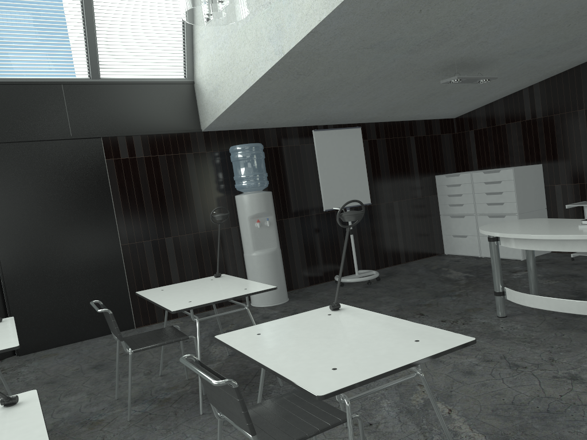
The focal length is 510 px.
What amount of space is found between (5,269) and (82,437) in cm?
238

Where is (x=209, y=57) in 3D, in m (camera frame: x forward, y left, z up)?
(5.17, 0.85, 1.66)

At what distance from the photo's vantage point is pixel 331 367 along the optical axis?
177 cm

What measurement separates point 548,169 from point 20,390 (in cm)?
626

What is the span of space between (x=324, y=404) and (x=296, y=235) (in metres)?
4.21

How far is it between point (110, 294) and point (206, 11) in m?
3.36

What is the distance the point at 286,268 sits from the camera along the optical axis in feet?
20.3

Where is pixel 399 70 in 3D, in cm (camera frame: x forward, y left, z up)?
(490, -102, 144)

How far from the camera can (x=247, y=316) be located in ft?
17.2

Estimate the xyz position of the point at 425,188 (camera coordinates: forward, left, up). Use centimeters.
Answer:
(733, -190, 46)

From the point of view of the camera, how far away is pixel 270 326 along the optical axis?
2.37 m

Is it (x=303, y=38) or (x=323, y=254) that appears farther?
(x=323, y=254)

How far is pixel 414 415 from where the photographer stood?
273cm

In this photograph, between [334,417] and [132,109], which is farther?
[132,109]

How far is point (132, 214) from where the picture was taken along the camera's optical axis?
5.23 meters

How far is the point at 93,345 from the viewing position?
4.83m

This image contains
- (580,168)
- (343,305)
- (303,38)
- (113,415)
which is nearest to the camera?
(343,305)

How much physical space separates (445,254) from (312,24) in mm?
4821

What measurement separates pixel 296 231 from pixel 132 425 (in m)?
3.54

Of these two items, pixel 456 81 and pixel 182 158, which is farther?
pixel 182 158

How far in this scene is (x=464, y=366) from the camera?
328 centimetres

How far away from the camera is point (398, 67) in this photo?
480 cm

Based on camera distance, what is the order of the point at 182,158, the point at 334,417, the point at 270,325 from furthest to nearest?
the point at 182,158, the point at 270,325, the point at 334,417
